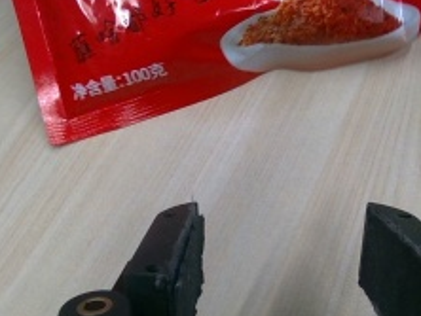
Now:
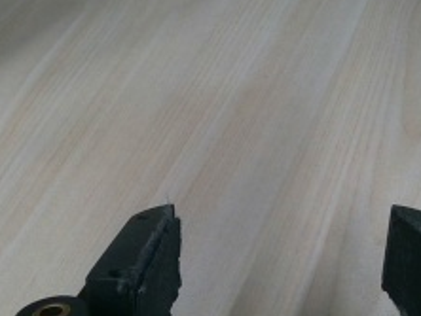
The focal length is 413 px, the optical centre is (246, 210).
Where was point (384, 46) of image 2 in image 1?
[399, 82]
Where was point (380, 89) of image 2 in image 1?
[395, 129]
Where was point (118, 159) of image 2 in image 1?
[123, 199]
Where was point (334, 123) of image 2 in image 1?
[349, 165]
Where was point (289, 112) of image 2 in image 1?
[302, 151]
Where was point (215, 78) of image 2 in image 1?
[224, 112]
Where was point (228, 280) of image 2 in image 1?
out of view
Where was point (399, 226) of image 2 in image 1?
on the gripper
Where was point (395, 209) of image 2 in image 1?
on the gripper
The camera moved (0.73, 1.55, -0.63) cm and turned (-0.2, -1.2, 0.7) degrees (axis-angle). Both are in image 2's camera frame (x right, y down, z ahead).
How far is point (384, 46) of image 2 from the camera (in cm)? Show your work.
In image 1: (399, 82)
Lens distortion: small
Without the rotation = (399, 82) rotated by (0.2, 1.2, -0.7) degrees = (407, 77)
Shift in y = 77 - 46 = 31 px
Pixels from centre = 77 - 210 = -133 px
Depth = (focal length * move down - pixels from centre * move ahead) / shift = (413 * 1.55 - (-133) * (-0.63)) / 31 = (640.15 - 83.79) / 31 = 556.36 / 31 = 17.9 cm
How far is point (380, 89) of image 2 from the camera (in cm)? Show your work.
In image 1: (395, 129)
Lens distortion: small
Without the rotation = (395, 129) rotated by (0.2, 1.2, -0.7) degrees = (404, 125)
Shift in y = 125 - 89 = 36 px
Pixels from centre = 125 - 210 = -85 px
Depth = (focal length * move down - pixels from centre * move ahead) / shift = (413 * 1.55 - (-85) * (-0.63)) / 36 = (640.15 - 53.55) / 36 = 586.6 / 36 = 16.3 cm
